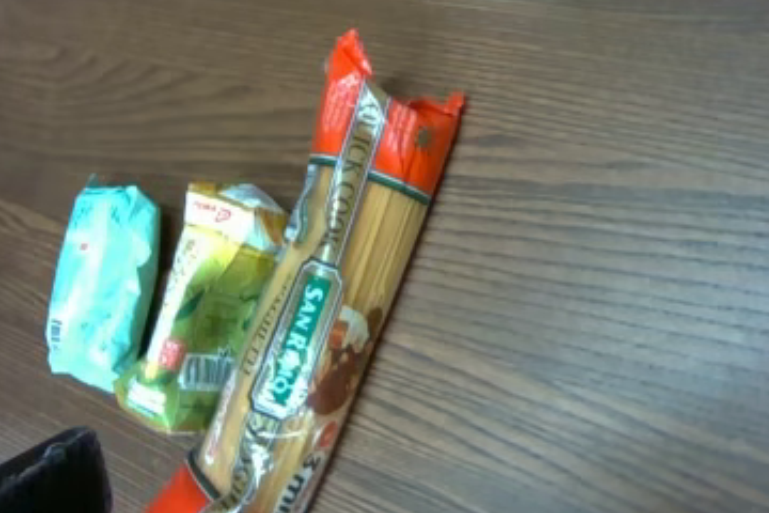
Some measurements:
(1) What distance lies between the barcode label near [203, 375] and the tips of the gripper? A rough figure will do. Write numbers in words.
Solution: three hundred fourteen millimetres
